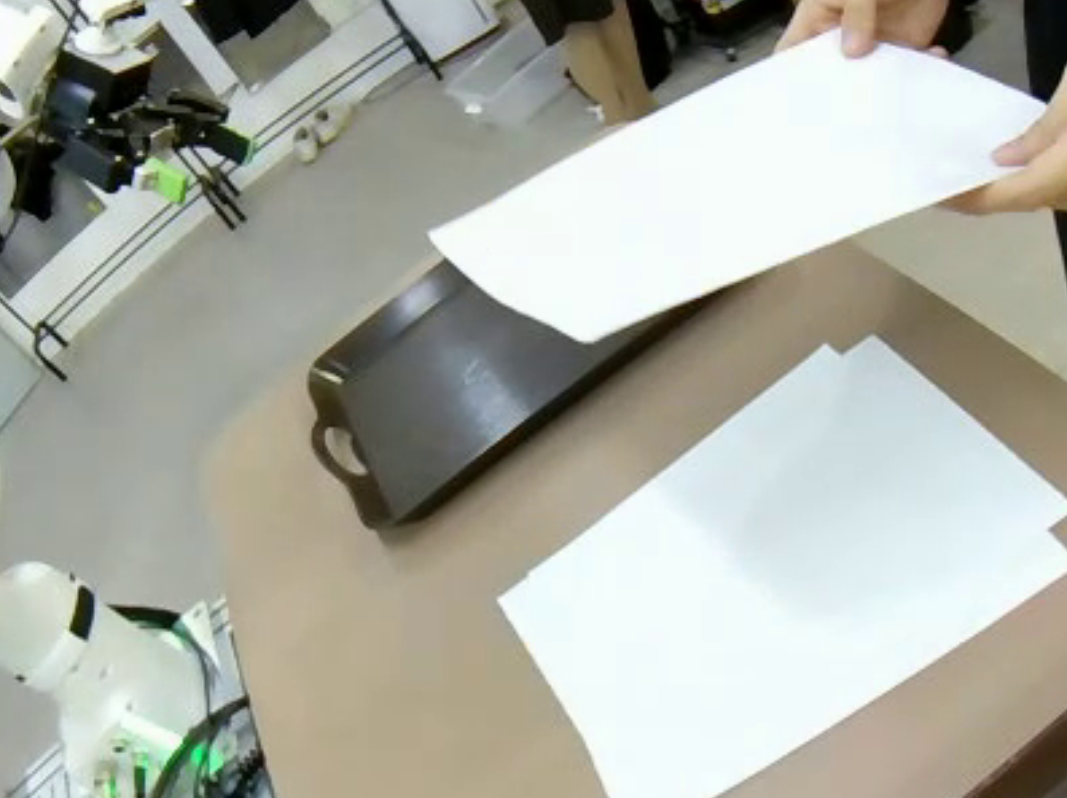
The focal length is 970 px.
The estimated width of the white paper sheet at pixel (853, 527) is 312 mm.
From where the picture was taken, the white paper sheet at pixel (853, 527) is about 586 mm away.
